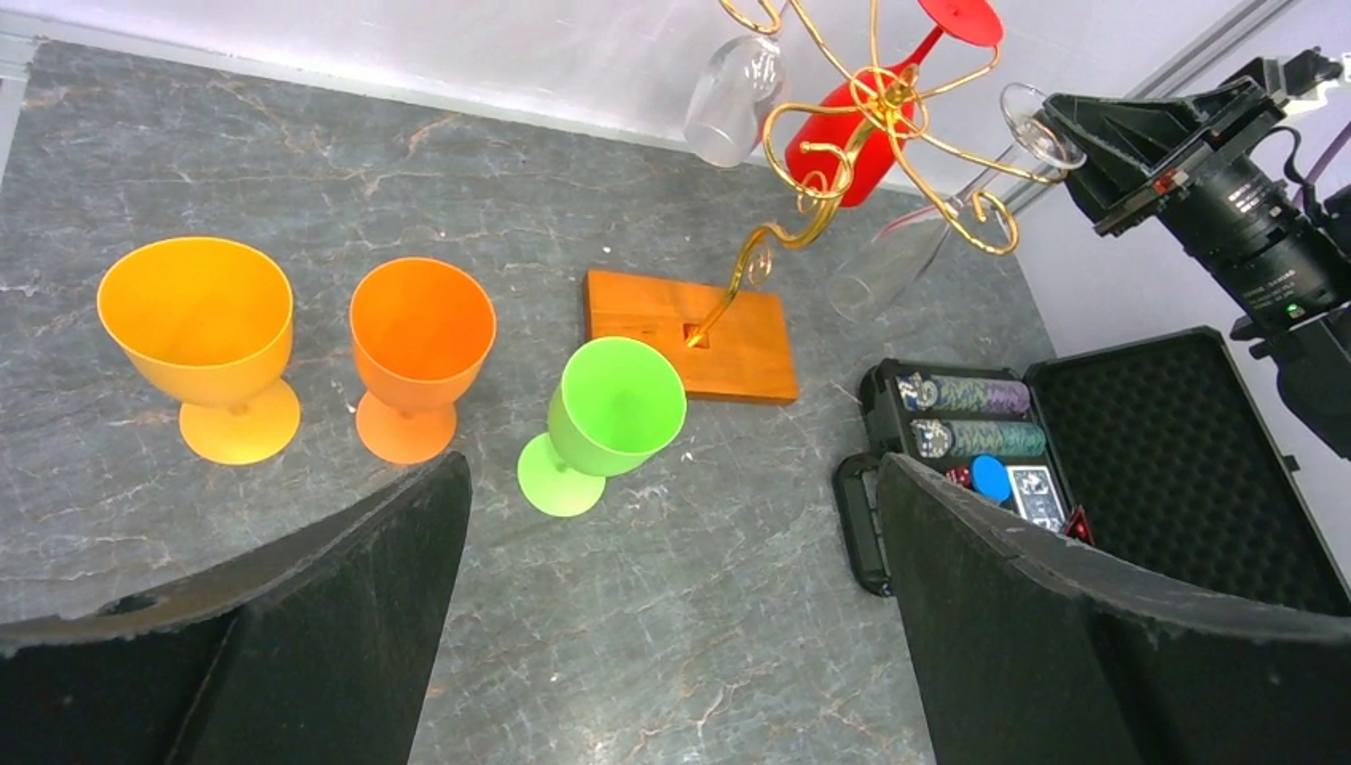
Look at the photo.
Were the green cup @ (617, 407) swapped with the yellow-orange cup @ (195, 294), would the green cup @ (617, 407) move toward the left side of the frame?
yes
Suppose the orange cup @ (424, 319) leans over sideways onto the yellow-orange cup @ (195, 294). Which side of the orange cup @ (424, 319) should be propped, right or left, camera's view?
left
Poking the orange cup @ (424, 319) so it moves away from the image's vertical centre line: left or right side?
right
